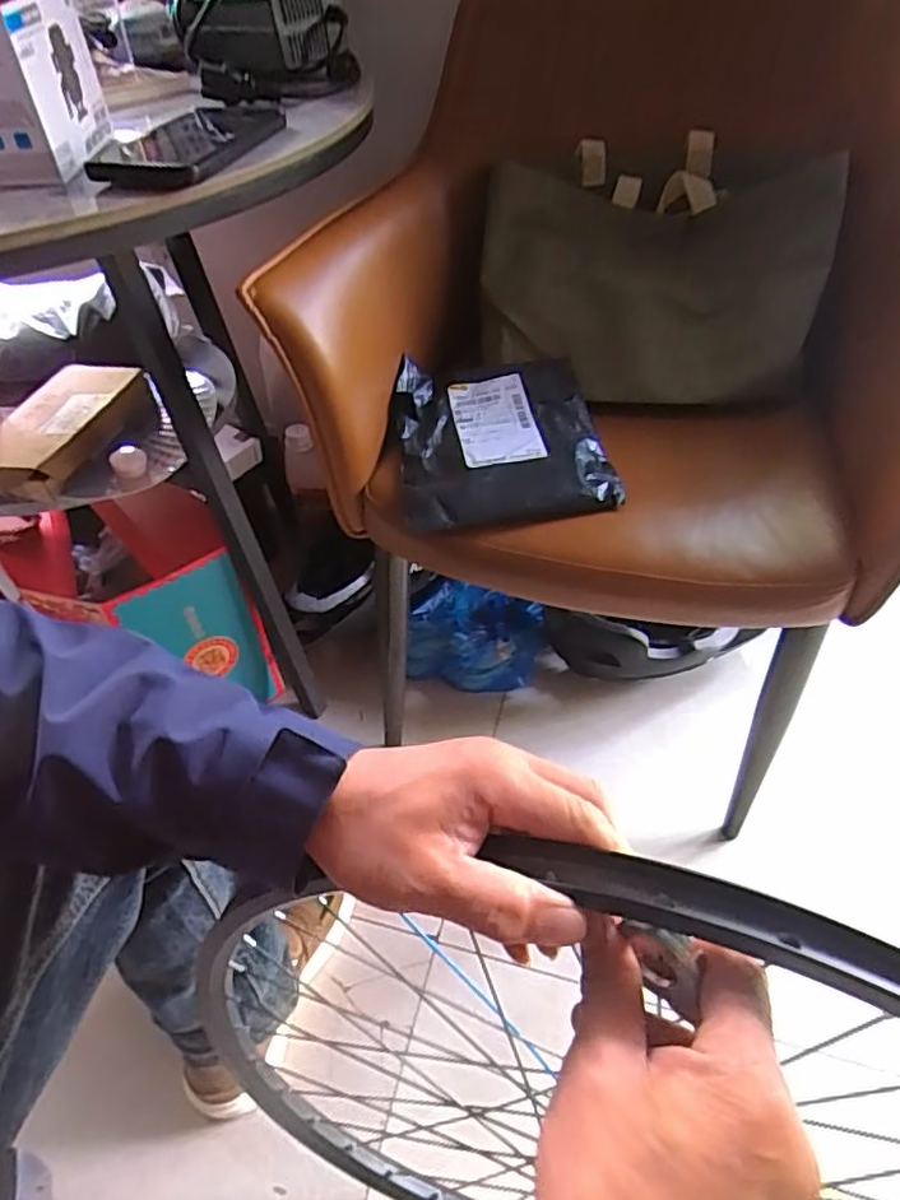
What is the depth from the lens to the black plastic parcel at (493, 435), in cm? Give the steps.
Edge pixels: (399, 490), (624, 490)
True span across the line of sight ~ 20.9 cm
Apparent span = 624 - 399 = 225 px
Focal length ~ 710 px
Depth = focal length * true span / apparent span = 710 * 20.9 / 225 = 66.0 cm
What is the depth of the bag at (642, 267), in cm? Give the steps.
Edge pixels: (479, 269), (832, 267)
True span across the line of sight ~ 36.5 cm
Apparent span = sqrt((832 - 479)**2 + (269 - 267)**2) = 353 px
Depth = focal length * true span / apparent span = 710 * 36.5 / 353 = 73.4 cm
